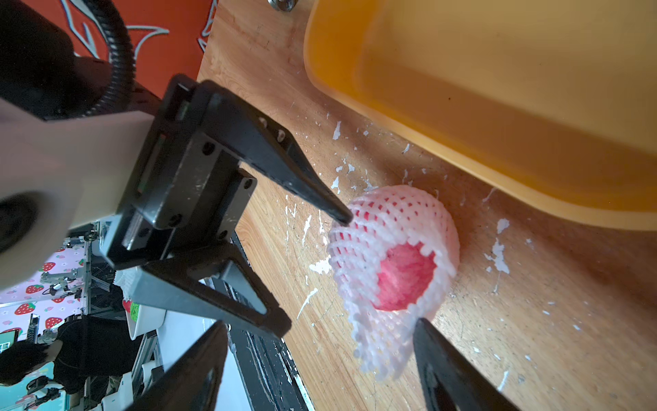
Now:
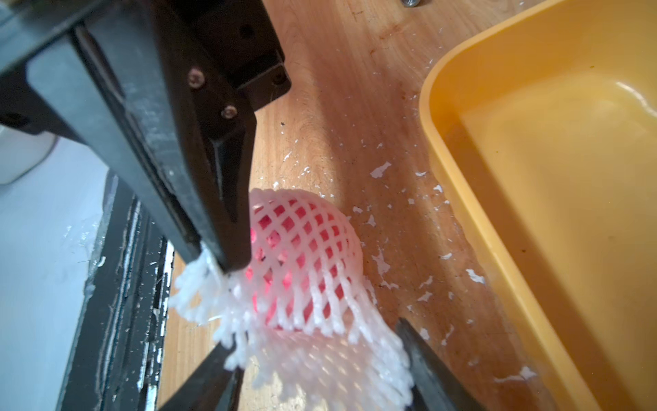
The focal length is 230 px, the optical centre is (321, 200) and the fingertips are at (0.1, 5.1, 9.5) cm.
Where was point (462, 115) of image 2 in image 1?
[363, 42]
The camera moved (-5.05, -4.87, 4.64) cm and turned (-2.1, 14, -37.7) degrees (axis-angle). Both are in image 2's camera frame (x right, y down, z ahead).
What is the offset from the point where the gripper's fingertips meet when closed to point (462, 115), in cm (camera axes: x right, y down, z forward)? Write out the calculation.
Match in image 1: (363, 42)
Lens distortion: small, but non-square pixels can throw off triangulation
Estimated depth ~ 19.3 cm
Right of the camera ~ 11.9 cm
Down from the camera ~ -6.7 cm
From the fingertips = (right, down, depth) - fingertips = (11.9, -6.7, 19.3) - (0.1, 5.1, 9.5) = (11.8, -11.8, 9.8) cm
Between the fingers? no
